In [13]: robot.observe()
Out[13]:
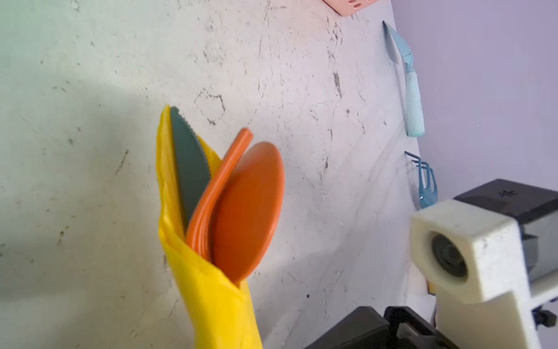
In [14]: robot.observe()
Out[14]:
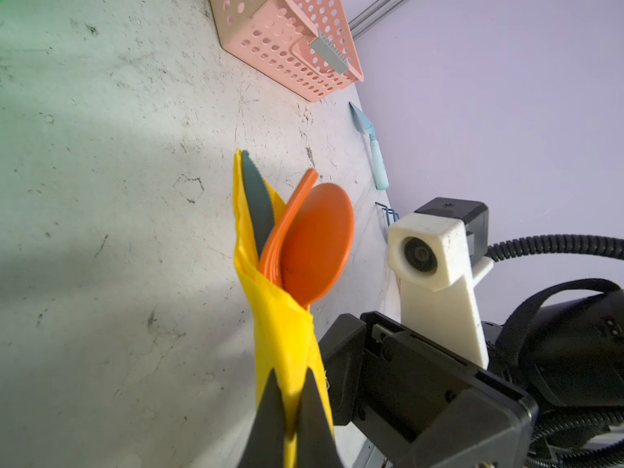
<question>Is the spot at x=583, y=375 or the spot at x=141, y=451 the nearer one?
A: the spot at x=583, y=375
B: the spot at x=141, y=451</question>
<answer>B</answer>
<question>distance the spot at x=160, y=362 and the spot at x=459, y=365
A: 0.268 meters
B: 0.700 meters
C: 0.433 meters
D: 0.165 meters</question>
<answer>D</answer>
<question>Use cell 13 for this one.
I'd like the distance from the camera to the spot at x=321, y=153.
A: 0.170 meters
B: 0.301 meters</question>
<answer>B</answer>
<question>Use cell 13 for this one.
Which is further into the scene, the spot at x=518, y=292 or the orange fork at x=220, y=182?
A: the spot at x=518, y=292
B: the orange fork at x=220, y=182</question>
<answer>A</answer>
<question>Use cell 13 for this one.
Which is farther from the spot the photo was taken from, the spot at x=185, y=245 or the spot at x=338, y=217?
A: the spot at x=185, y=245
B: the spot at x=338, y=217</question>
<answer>B</answer>
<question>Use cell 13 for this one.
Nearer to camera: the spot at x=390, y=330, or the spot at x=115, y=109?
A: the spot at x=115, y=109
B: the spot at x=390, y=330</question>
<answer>A</answer>
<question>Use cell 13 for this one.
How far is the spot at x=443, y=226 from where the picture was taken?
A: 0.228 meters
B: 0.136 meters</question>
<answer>B</answer>
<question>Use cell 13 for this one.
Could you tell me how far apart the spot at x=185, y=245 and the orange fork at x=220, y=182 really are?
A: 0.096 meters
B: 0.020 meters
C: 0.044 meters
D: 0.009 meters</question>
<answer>B</answer>
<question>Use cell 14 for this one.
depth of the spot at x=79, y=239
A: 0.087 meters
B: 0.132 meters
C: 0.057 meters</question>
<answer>B</answer>
